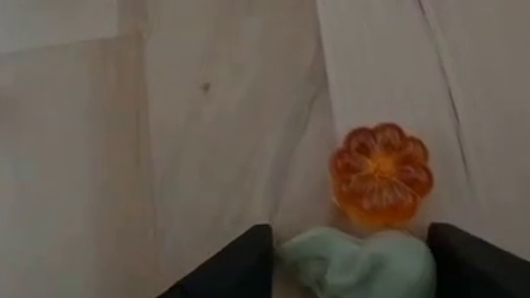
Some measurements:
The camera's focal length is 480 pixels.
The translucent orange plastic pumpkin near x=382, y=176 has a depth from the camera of 11 centimetres.
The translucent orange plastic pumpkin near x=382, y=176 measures 2 centimetres across.
